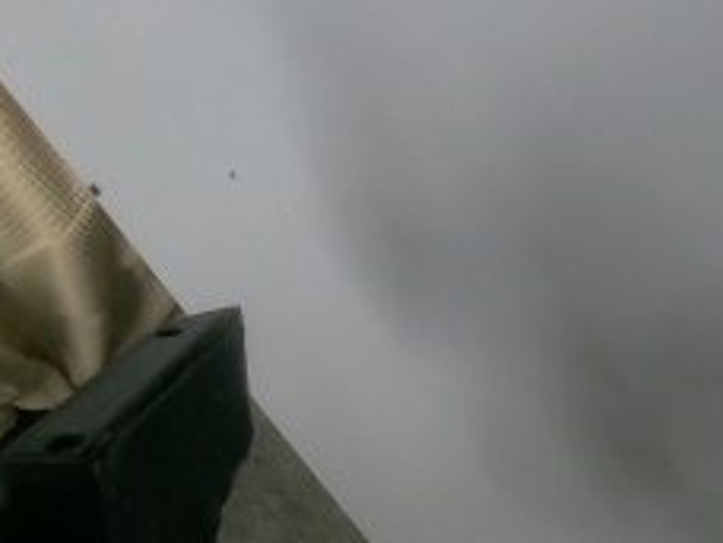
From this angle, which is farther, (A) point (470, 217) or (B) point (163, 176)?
(B) point (163, 176)

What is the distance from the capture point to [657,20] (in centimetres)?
10.4

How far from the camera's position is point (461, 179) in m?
0.122

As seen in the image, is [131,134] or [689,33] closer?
[689,33]

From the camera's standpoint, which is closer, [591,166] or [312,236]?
[591,166]

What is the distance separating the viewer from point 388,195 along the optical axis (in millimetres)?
128

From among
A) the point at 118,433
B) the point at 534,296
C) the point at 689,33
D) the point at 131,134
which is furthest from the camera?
the point at 131,134

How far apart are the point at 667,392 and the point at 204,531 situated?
0.271 feet

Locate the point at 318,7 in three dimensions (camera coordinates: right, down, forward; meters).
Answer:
(-0.007, -0.045, 0.124)

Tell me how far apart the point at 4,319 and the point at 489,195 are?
218mm

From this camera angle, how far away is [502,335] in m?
0.127

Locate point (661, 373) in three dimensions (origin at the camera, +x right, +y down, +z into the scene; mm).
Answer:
(54, 18, 118)

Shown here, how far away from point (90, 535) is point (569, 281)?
8.6 cm

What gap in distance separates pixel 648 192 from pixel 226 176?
79 mm

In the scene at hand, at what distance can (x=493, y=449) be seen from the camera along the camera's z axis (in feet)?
0.442

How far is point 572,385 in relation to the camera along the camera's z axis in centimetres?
12.5

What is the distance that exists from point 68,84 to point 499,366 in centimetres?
10.1

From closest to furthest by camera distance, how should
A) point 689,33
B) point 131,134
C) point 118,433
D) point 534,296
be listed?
point 118,433 → point 689,33 → point 534,296 → point 131,134

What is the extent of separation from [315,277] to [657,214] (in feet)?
0.215

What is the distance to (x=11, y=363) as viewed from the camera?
27.6 centimetres

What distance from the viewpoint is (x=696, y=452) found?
119mm

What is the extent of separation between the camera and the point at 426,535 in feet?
0.479

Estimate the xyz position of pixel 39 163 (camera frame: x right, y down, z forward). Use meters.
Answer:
(-0.100, -0.033, 0.236)
